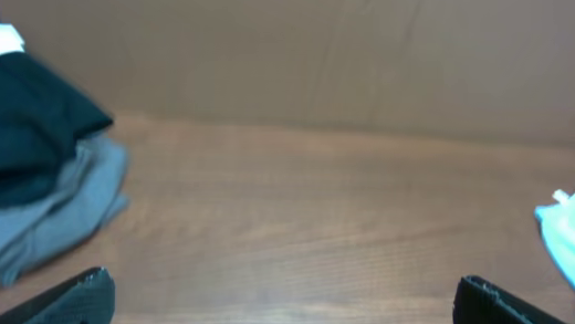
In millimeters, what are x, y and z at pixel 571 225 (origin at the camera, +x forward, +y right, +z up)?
(648, 516, -115)

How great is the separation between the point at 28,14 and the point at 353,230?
559mm

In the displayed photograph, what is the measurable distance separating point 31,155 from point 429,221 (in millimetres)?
541

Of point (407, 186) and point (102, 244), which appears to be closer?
point (102, 244)

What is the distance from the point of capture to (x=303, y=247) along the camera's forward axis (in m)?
0.49

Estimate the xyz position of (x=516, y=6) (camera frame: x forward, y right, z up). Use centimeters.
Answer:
(63.7, 41.1, 27.9)

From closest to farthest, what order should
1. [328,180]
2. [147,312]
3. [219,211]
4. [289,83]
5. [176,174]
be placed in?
[147,312] < [219,211] < [176,174] < [328,180] < [289,83]

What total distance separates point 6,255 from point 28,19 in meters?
0.35

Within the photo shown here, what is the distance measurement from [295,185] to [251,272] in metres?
0.18

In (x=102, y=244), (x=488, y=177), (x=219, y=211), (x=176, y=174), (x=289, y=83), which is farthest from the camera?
(x=488, y=177)

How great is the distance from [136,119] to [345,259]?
16.63 inches

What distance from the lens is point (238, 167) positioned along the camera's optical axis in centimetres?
58.6

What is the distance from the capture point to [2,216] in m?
0.34

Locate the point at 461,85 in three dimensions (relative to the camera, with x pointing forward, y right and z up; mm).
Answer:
(732, 356, 156)

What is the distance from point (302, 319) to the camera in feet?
1.34

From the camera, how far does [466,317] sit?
0.296 ft

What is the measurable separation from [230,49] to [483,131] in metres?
0.61

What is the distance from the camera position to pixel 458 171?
0.71 meters

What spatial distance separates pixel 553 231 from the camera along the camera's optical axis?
620 mm

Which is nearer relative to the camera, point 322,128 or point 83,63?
point 83,63

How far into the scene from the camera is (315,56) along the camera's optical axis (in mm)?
628

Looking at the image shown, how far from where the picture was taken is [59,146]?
0.35 m

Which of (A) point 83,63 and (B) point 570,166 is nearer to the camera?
(A) point 83,63
